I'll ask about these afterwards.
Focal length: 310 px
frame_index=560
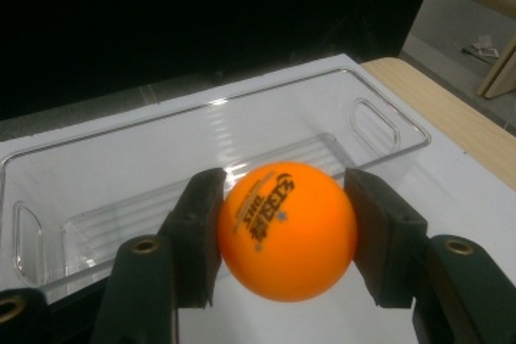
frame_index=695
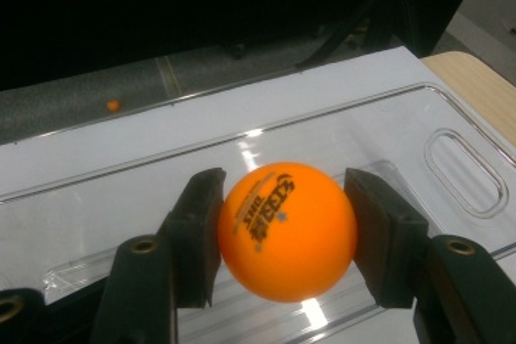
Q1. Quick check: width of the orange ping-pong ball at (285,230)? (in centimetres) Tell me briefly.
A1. That'd be about 3.6 centimeters.

